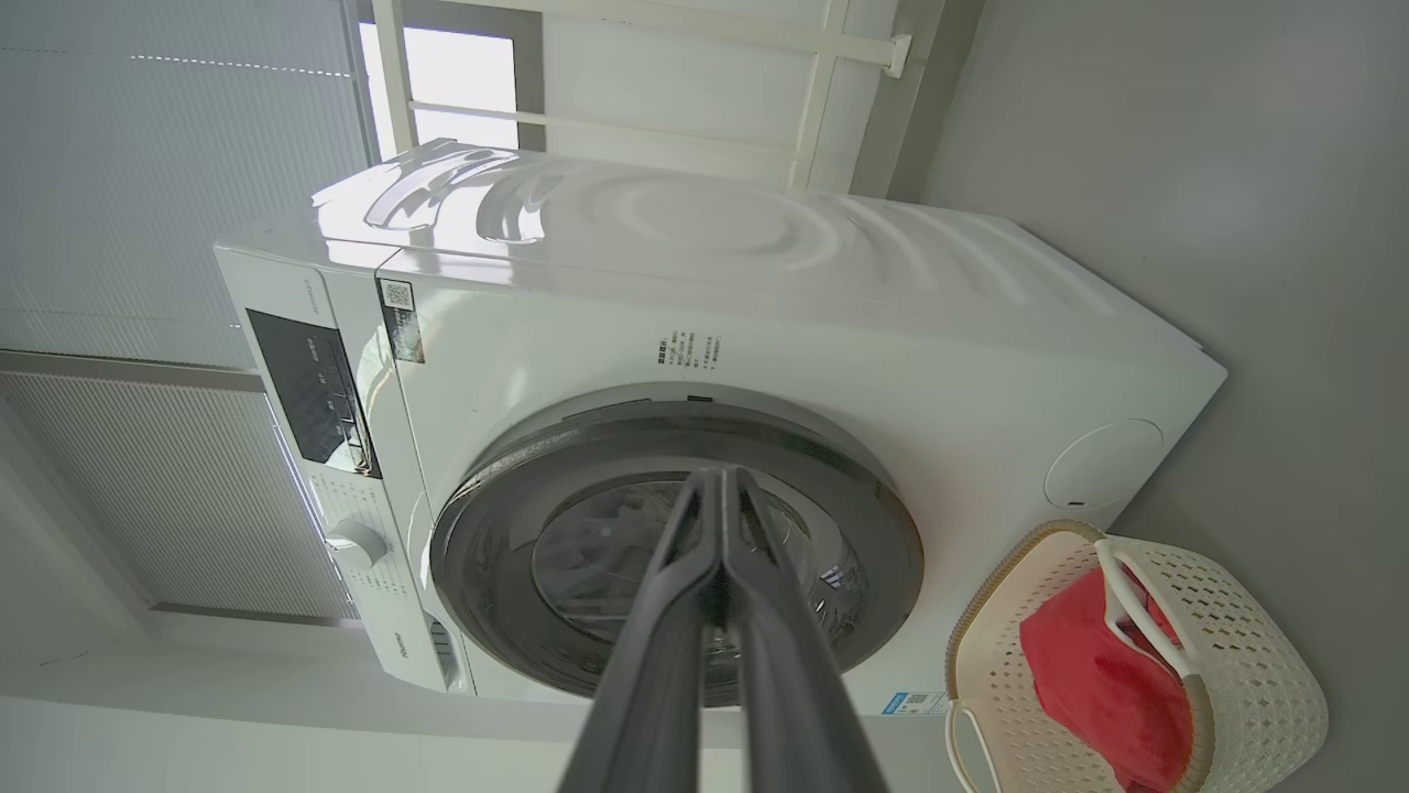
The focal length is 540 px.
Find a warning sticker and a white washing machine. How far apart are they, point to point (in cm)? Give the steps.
Warning sticker: at (399, 301), depth ≈ 38.7 cm
White washing machine: at (550, 328), depth ≈ 39.6 cm
Difference in the image plane ≈ 10.9 cm
Depth difference = 39.6 − 38.7 = 0.9 cm
Straight-line distance = √(difference in the image plane² + depth difference²) = √(10.9² + 0.9²) = 10.9 cm
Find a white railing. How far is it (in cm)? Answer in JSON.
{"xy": [863, 53], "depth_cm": 97.5}
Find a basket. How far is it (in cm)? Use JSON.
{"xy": [1240, 667], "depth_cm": 31.4}
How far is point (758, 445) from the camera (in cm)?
39.8
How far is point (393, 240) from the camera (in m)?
0.423
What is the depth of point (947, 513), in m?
0.497
